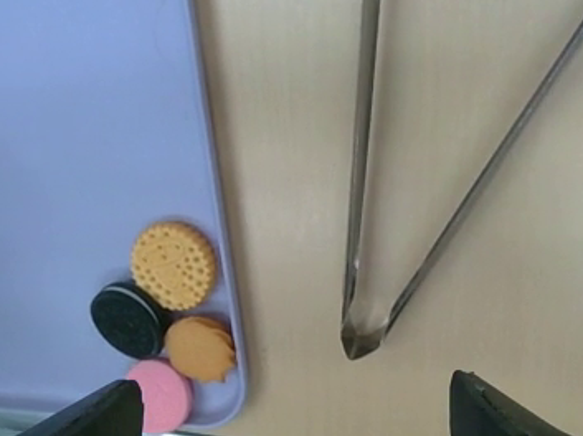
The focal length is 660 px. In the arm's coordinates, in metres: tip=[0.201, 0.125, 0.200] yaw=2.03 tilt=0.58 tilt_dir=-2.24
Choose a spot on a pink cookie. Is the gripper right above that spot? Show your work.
Pink cookie: at (165, 390)
Where the gripper would land: (408, 217)
Offset right in the picture ≈ -0.134 m
Offset up in the picture ≈ -0.103 m
Picture right, in the arm's axes = (cos(yaw), sin(yaw)) = (cos(2.03), sin(2.03)) = (-0.443, 0.896)
Picture up, in the arm's axes = (-sin(yaw), cos(yaw)) = (-0.896, -0.443)
Move = offset right × picture right + offset up × picture up = -0.134 × (-0.443, 0.896) + (-0.103) × (-0.896, -0.443) = (0.152, -0.074) m
Goal = tip + move = (0.201, 0.125) + (0.152, -0.074) = (0.353, 0.051) m
Length of the move = √(0.152² + (-0.074)²) = 0.169 m
Lined up (within 0.02 m)? 0.169 ≥ 0.02, so no
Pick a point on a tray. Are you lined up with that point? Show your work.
Tray: at (10, 52)
Where the gripper would land: (408, 217)
Offset right in the picture ≈ -0.203 m
Offset up in the picture ≈ 0.079 m
Picture right, in the arm's axes = (cos(yaw), sin(yaw)) = (cos(2.03), sin(2.03)) = (-0.443, 0.896)
Picture up, in the arm's axes = (-sin(yaw), cos(yaw)) = (-0.896, -0.443)
Move = offset right × picture right + offset up × picture up = -0.203 × (-0.443, 0.896) + 0.079 × (-0.896, -0.443) = (0.019, -0.217) m
Goal = tip + move = (0.201, 0.125) + (0.019, -0.217) = (0.220, -0.092) m
Length of the move = √(0.019² + (-0.217)²) = 0.218 m
Lined up (within 0.02 m)? 0.218 ≥ 0.02, so no
